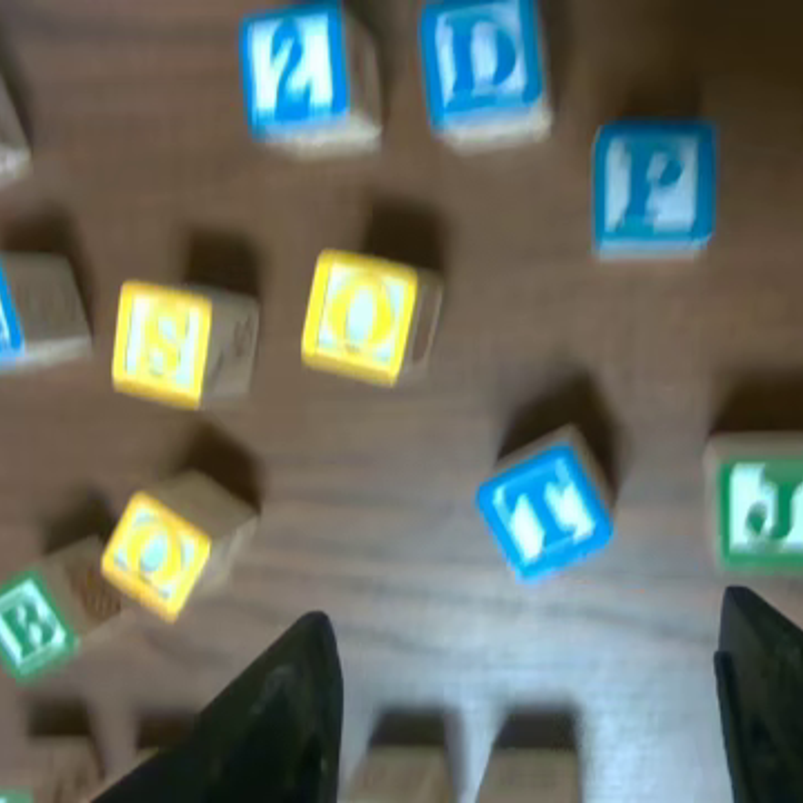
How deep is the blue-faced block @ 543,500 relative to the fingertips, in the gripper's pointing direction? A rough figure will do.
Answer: That'd be 4 inches.
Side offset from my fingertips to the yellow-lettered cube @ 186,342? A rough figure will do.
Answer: 4 inches left, roughly.
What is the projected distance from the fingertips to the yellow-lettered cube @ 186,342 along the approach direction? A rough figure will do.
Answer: 5 inches.
